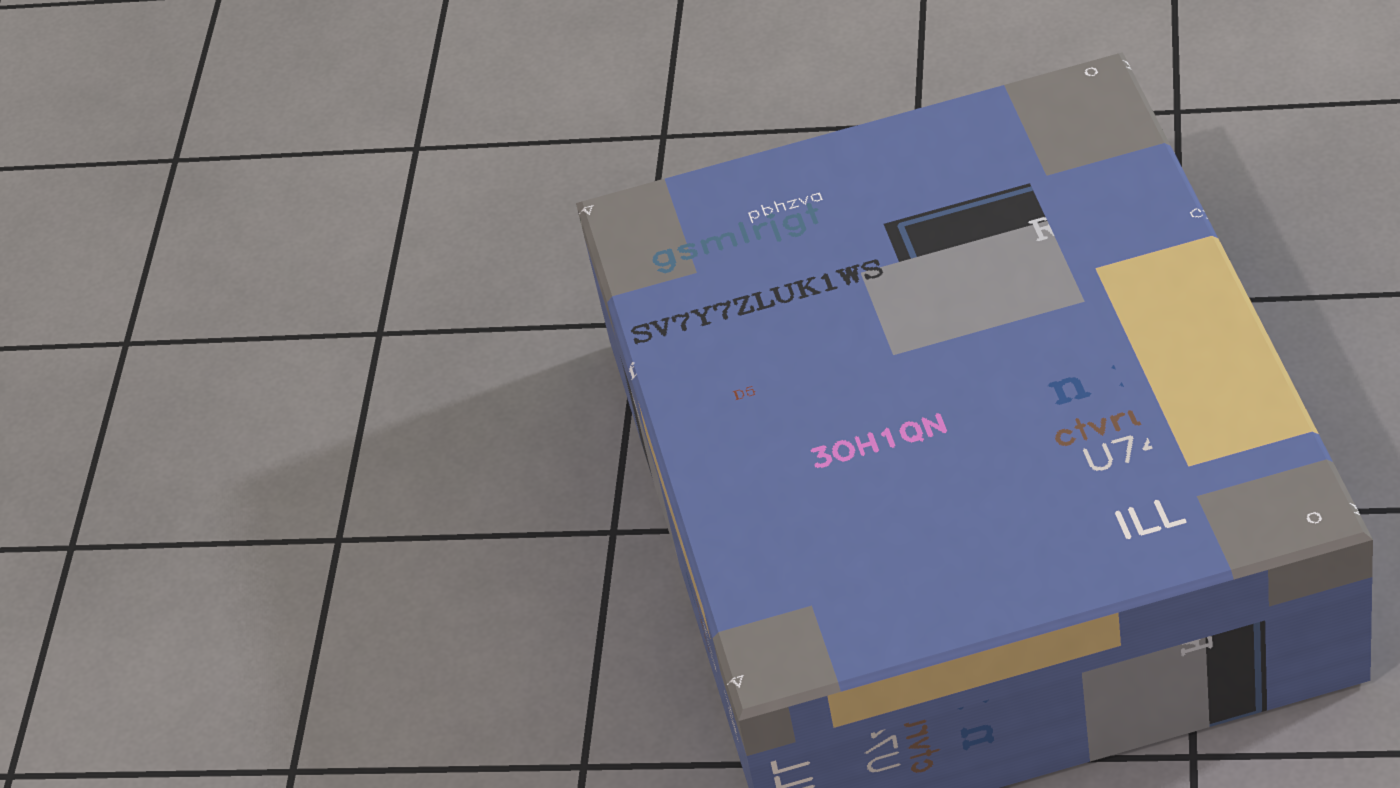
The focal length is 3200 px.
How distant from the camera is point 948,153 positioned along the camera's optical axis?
1.332 ft

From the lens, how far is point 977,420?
1.232 feet

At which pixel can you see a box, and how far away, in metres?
(975, 444), 0.373 metres

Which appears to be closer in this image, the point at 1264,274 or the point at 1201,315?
the point at 1201,315

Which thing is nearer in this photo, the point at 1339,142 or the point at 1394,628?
the point at 1394,628

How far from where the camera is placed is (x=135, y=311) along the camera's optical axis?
44.9 centimetres

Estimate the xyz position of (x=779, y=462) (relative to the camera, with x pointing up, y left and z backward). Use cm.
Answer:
(-0.8, -0.9, -37.6)

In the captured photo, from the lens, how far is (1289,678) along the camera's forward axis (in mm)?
372

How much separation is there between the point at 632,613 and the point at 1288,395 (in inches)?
3.40

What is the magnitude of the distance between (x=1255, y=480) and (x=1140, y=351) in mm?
24

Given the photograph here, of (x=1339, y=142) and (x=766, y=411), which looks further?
(x=1339, y=142)

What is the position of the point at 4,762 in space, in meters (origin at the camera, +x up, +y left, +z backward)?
(-0.046, 0.087, -0.399)

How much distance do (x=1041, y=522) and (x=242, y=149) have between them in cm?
15.7

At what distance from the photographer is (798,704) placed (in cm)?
35.3

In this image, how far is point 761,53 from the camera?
0.466 m

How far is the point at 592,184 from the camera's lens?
452 millimetres

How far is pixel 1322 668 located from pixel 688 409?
8.0cm

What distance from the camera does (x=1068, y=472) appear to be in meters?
0.368
